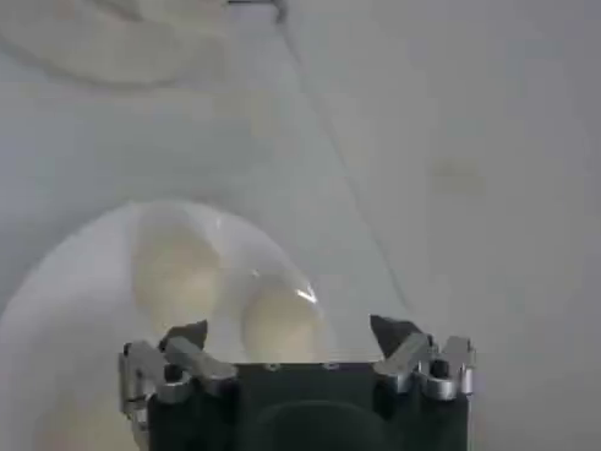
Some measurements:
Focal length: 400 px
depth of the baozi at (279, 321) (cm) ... 41
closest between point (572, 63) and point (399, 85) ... point (572, 63)
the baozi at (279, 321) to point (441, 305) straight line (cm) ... 26
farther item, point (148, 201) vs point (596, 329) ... point (596, 329)
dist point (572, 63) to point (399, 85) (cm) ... 19
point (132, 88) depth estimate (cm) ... 40
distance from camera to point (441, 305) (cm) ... 56
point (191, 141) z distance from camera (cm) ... 43
